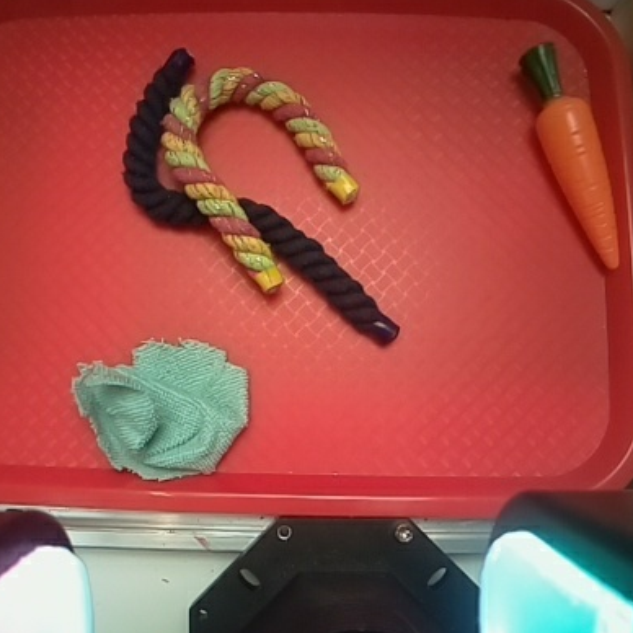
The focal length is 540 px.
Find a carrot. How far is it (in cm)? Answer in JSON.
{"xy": [579, 154], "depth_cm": 26.9}
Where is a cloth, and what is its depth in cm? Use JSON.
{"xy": [162, 407], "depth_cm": 26.9}
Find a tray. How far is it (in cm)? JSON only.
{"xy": [504, 393], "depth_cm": 27.7}
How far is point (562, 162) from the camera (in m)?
0.274
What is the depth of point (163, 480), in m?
0.273
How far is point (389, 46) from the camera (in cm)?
29.3
